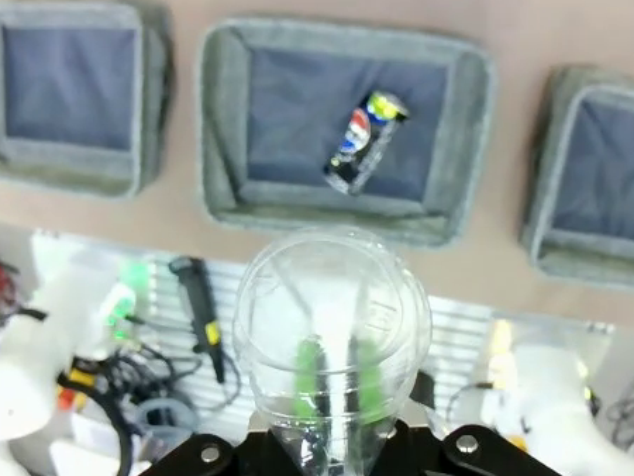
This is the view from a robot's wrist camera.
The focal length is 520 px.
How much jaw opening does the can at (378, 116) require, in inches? ~1.7 in
